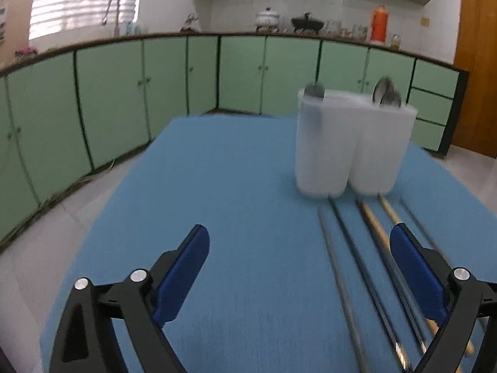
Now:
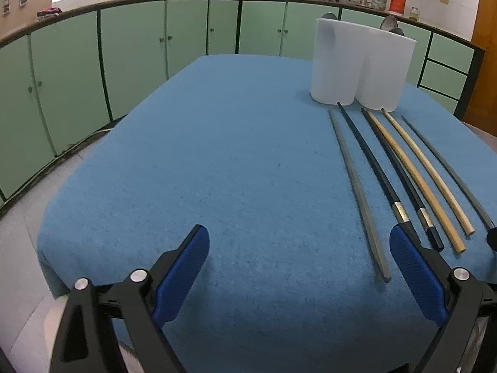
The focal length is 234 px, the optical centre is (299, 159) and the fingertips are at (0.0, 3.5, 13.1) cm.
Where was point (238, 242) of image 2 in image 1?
out of view
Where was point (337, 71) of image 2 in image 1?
[325, 162]
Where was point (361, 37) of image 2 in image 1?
[352, 119]
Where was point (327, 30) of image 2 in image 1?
[314, 113]
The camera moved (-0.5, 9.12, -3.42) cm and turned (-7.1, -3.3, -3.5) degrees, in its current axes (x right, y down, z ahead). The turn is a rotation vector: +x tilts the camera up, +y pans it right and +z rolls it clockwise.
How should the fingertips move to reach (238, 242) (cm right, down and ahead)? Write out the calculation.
In image 1: out of view, so can't triangulate
Estimated depth ≈ 13.2 cm
Right of the camera ≈ -3.7 cm
Down from the camera ≈ 5.0 cm
Offset = (right, down, depth) - fingertips = (-3.7, 5.0, 13.2) - (0.0, 3.5, 13.1) = (-3.7, 1.5, 0.1) cm
Between the fingers? maybe
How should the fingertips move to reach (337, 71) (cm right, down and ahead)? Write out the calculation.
In image 1: (325, 162)
Lens distortion: too large to triangulate
Estimated depth ≈ 30.1 cm
Right of the camera ≈ 5.3 cm
Down from the camera ≈ -12.1 cm
Offset = (right, down, depth) - fingertips = (5.3, -12.1, 30.1) - (0.0, 3.5, 13.1) = (5.3, -15.6, 17.0) cm
Between the fingers? no
